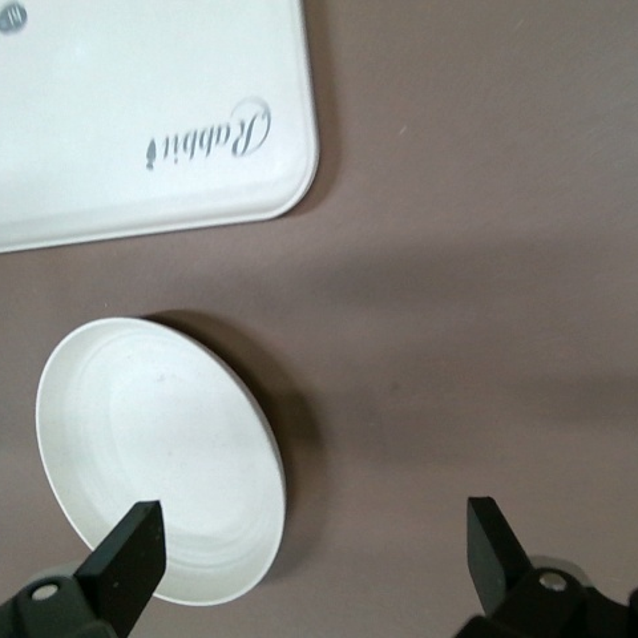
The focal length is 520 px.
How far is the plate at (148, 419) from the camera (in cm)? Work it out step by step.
Actual size: about 19.6 cm
Opposite edges: (80, 327), (243, 593)
Size in pixels = sqrt((243 - 80)^2 + (593 - 327)^2) = 312 px
Depth = focal length * actual size / size in pixels = 520 * 19.6 / 312 = 32.7 cm
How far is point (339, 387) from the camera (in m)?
0.290
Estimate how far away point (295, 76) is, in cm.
25.4
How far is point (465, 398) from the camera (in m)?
0.263
